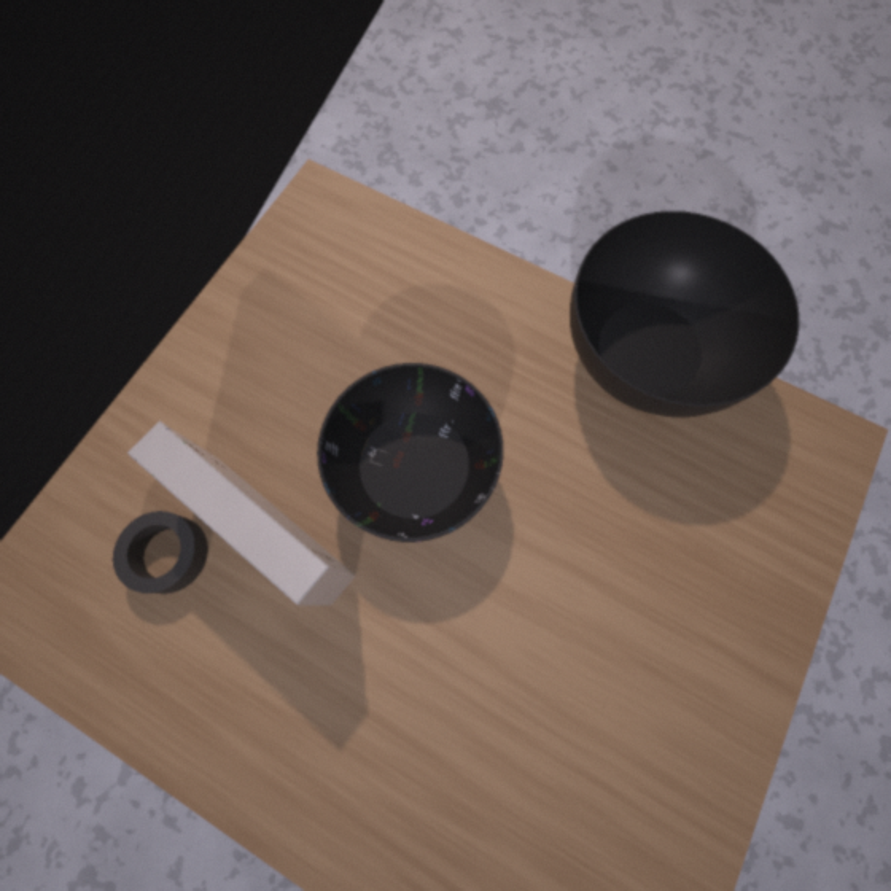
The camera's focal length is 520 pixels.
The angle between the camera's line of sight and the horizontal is 73°.
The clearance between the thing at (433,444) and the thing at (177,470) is 0.023 meters.
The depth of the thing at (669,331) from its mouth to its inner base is 0.058 meters.
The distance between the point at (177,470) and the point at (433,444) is 0.152 meters.
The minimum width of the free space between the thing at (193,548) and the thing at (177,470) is 0.017 meters.
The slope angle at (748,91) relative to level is 0°.
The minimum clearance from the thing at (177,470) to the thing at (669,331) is 0.188 meters.
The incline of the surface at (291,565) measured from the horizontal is 0°.
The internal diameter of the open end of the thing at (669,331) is 0.131 meters.
